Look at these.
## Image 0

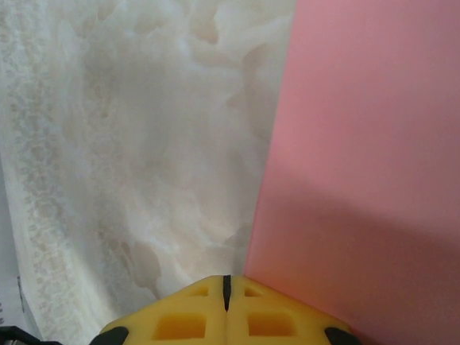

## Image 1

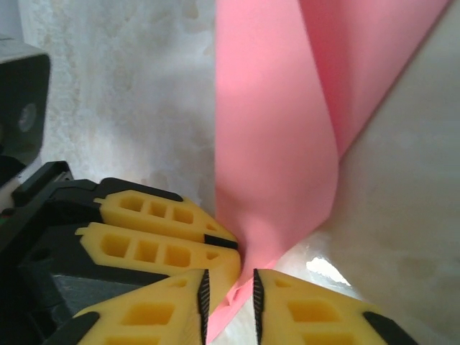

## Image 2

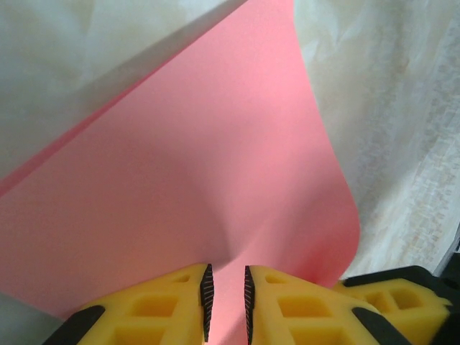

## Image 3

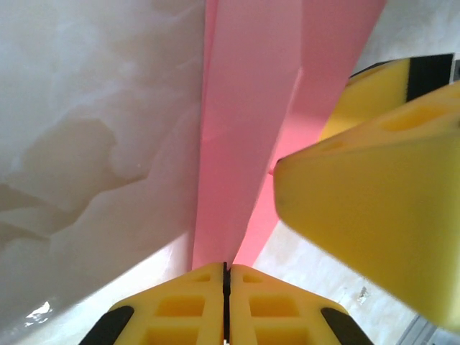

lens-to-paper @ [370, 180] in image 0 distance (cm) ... 5.9
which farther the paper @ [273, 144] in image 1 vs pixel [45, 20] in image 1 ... pixel [45, 20] in image 1
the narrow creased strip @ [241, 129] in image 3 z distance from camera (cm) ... 8.8
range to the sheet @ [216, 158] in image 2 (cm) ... 8.2
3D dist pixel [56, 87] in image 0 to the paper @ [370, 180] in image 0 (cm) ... 21.9
